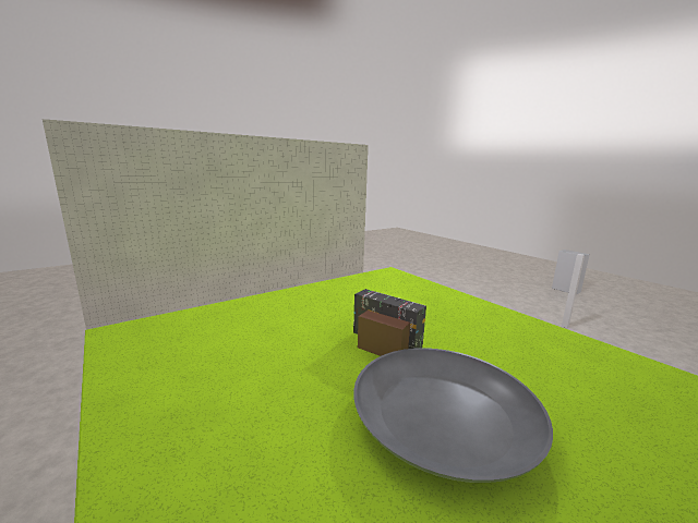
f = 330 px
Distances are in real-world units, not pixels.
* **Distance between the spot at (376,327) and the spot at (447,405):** 165 millimetres
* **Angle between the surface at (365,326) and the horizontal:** 90 deg
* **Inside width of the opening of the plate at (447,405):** 230 millimetres
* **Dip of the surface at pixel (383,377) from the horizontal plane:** 29 deg
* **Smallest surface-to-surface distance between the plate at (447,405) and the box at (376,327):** 7 millimetres
